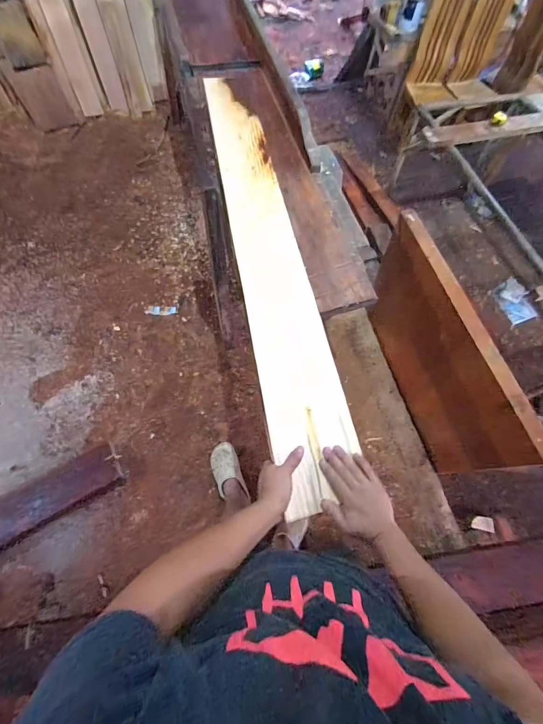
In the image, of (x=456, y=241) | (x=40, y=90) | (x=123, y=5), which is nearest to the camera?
(x=123, y=5)

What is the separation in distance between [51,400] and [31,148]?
156.0 centimetres

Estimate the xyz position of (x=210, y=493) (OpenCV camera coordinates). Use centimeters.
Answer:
(-22.2, 47.7, 131.0)

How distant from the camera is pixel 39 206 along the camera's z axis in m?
1.746

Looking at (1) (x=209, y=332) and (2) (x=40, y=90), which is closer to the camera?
(1) (x=209, y=332)

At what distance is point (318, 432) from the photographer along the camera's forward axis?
26.32 inches

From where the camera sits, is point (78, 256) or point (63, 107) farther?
point (63, 107)

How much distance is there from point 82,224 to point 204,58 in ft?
3.342

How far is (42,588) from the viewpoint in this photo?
3.976ft

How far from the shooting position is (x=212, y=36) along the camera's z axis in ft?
4.111

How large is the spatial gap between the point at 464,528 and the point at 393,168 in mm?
2293

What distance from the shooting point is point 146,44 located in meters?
1.792

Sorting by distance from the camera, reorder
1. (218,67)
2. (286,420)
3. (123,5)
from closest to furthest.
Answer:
1. (286,420)
2. (218,67)
3. (123,5)

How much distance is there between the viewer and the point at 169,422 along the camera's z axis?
56.29 inches

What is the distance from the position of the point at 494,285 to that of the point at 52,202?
9.025 ft

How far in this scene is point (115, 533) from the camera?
1260 millimetres

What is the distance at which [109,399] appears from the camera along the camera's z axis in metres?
1.430

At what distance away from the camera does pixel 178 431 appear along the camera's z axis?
141.8 centimetres

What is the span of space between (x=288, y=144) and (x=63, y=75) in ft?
5.618

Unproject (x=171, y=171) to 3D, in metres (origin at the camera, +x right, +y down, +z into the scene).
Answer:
(-0.587, -1.137, 1.869)

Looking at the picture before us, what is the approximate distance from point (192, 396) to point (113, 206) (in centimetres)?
116.0

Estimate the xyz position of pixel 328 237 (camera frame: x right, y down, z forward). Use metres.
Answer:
(0.166, -0.366, 0.920)
